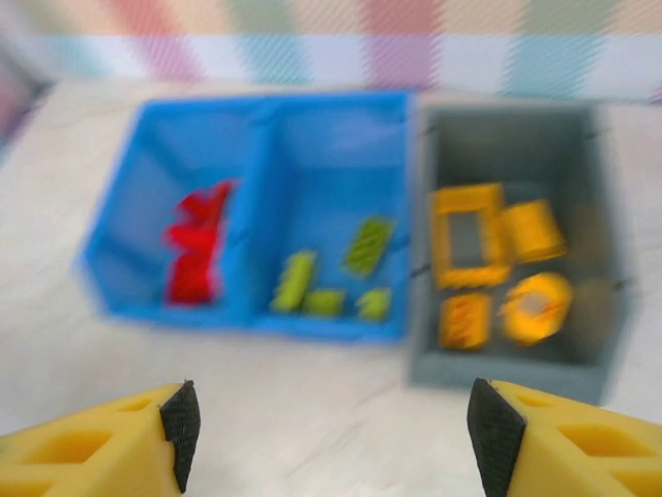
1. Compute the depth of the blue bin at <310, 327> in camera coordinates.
36.9 centimeters
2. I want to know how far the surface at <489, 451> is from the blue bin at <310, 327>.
29.2 centimeters
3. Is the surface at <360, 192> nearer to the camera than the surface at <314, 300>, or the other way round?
the surface at <314, 300>
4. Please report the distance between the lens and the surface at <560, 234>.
38.6 centimeters
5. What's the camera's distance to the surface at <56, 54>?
64.6 centimeters
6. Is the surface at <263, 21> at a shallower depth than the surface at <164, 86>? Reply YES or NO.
YES
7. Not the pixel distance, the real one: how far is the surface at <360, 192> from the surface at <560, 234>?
21.5 centimeters
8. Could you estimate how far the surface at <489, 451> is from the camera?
8.2 centimeters
